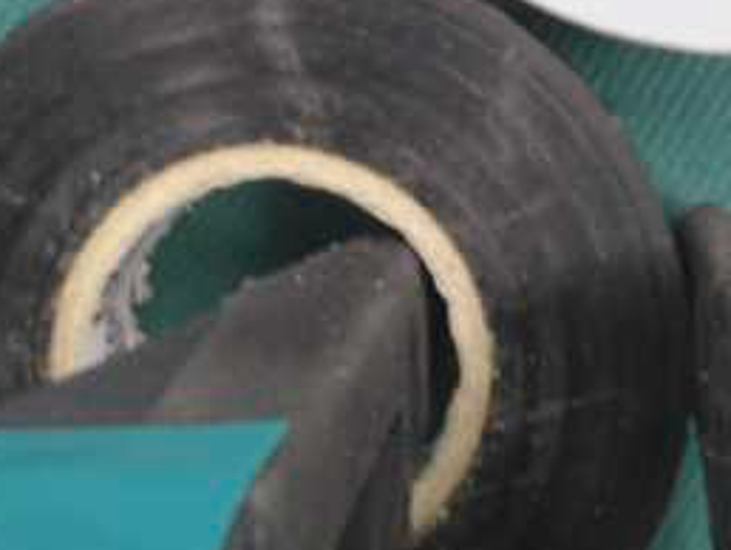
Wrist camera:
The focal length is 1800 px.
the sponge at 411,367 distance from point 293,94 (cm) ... Sponge not found.
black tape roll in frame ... Yes.
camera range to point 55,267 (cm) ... 14.2
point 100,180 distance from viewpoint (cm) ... 14.0
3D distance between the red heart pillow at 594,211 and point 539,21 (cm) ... Not in this picture.
